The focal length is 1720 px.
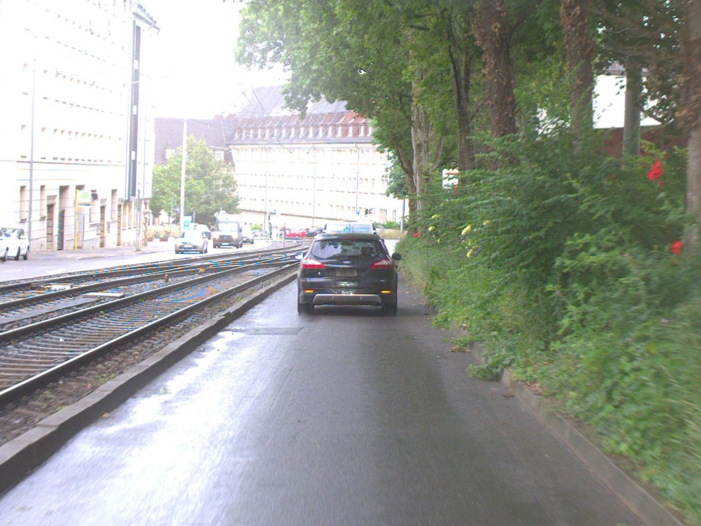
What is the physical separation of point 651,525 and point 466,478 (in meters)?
2.10

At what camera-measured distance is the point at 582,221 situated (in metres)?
18.7

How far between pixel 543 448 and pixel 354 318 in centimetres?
1774

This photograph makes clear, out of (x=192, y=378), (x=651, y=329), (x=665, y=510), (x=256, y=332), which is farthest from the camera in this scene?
(x=256, y=332)

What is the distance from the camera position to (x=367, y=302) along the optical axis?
30.9 m

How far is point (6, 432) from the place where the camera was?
13.3 meters

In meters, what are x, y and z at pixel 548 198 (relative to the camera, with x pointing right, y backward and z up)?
(2.18, -19.01, 0.71)

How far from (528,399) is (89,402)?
402 centimetres

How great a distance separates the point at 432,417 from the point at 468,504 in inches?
165

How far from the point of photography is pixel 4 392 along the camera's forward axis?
54.8ft

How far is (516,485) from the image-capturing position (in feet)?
34.7

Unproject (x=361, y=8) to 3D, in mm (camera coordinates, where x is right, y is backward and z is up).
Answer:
(283, -45113, 6609)

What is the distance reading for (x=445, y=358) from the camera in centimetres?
2004

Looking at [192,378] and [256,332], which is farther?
[256,332]

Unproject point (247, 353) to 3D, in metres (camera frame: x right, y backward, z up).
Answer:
(-1.26, -21.28, -1.11)

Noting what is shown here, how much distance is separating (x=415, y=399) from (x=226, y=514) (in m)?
6.73

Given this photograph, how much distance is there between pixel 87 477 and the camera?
1072 centimetres

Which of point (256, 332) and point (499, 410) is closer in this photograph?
point (499, 410)

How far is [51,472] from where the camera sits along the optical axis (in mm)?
10919

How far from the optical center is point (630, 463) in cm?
1041

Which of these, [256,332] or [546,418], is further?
[256,332]

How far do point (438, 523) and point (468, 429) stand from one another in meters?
4.25

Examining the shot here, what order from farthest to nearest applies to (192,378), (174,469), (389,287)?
(389,287), (192,378), (174,469)
